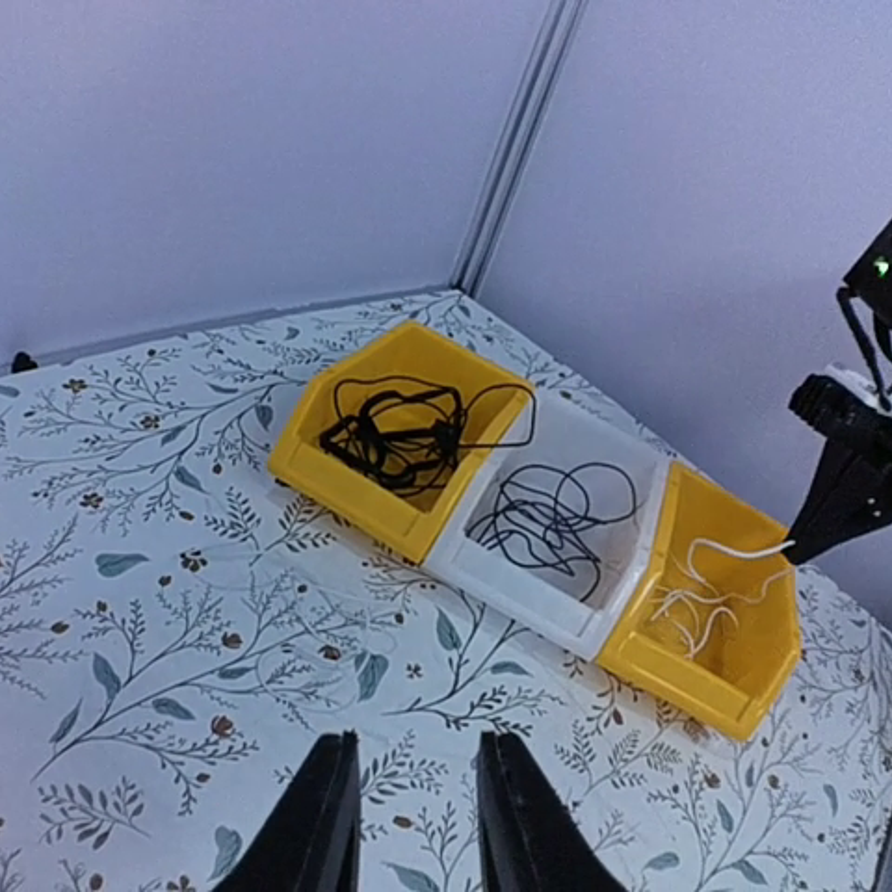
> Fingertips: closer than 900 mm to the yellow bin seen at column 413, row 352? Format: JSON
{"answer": true}
